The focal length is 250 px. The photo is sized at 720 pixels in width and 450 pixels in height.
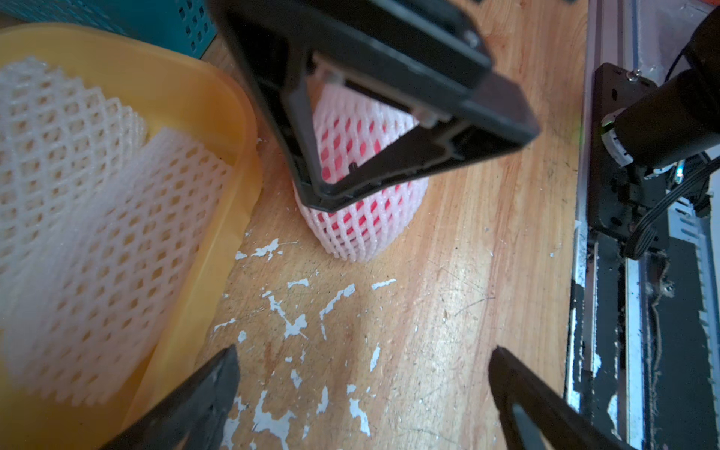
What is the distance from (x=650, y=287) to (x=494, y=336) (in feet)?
0.514

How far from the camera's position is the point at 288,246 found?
0.187m

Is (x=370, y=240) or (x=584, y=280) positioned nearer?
(x=370, y=240)

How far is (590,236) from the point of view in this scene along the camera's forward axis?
0.746 ft

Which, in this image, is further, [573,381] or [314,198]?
[573,381]

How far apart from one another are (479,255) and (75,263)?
26.1cm

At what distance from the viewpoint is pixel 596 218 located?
22.7cm

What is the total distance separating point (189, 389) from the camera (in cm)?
7.2

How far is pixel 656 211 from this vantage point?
0.216m

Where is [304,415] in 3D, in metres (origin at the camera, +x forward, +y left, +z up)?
(0.158, 0.037, -0.116)

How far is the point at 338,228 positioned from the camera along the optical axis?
0.141 meters

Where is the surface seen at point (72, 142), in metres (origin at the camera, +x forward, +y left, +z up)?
(0.138, 0.161, 0.039)

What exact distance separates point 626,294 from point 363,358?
22.9cm

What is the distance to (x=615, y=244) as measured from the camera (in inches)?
8.99

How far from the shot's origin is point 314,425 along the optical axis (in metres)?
0.157

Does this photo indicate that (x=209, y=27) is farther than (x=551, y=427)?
Yes

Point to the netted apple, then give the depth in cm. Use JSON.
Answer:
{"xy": [361, 221], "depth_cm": 13.7}

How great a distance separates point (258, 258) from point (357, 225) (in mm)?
88
